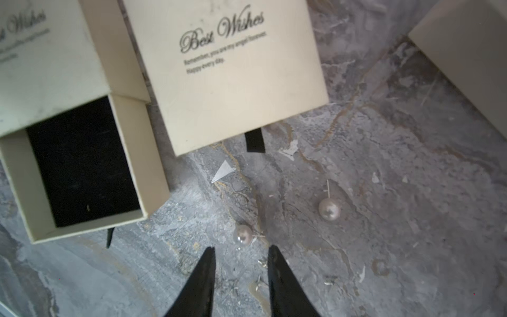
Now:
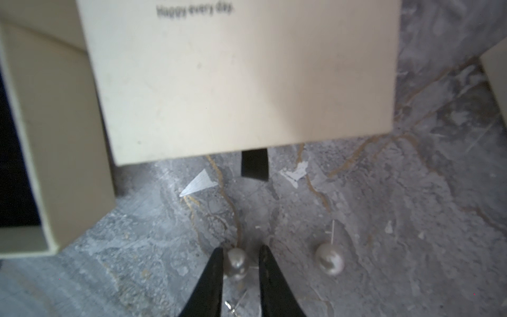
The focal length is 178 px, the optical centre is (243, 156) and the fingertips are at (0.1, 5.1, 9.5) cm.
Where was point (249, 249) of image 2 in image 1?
[268, 214]
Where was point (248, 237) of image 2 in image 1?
[265, 205]
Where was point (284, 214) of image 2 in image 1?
[289, 182]
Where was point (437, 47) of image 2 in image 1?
[372, 38]
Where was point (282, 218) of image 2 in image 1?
[287, 186]
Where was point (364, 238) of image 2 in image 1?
[356, 190]
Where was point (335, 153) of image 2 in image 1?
[316, 129]
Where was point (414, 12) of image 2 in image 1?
[348, 20]
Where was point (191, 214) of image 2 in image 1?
[221, 195]
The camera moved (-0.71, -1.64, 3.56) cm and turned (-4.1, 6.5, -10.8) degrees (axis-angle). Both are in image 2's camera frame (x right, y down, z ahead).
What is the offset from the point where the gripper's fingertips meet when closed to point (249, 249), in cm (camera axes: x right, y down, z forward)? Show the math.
In image 1: (268, 214)
Lens distortion: small
With the camera's turn undone = (268, 214) rotated by (4.1, -6.5, 10.8) degrees = (238, 202)
Disparity in y = 202 − 249 = -47 px
Pixels from centre = 202 − 156 = 46 px
Depth = (focal length × move down − pixels from centre × move ahead) / disparity = (178 × (-1.64) − 46 × 3.56) / (-47) = (-291.92 − 163.76) / (-47) = -455.68 / (-47) = 9.7 cm
Right of the camera ≈ 0.3 cm
Down from the camera ≈ 4.7 cm
From the fingertips = (right, down, depth) − fingertips = (0.3, 4.7, 9.7) − (0.1, 5.1, 9.5) = (0.2, -0.4, 0.2) cm
Between the fingers? yes
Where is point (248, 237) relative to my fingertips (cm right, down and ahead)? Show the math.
In image 1: (265, 205)
Lens distortion: small
With the camera's turn undone = (265, 205) rotated by (4.1, -6.5, 10.8) degrees = (236, 193)
Disparity in y = 193 − 237 = -44 px
Pixels from centre = 193 − 156 = 37 px
Depth = (focal length × move down − pixels from centre × move ahead) / disparity = (178 × (-1.64) − 37 × 3.56) / (-44) = (-291.92 − 131.72) / (-44) = -423.64 / (-44) = 9.6 cm
Right of the camera ≈ 0.3 cm
Down from the camera ≈ 4.1 cm
From the fingertips = (right, down, depth) − fingertips = (0.3, 4.1, 9.6) − (0.1, 5.1, 9.5) = (0.2, -1.0, 0.1) cm
Between the fingers? maybe
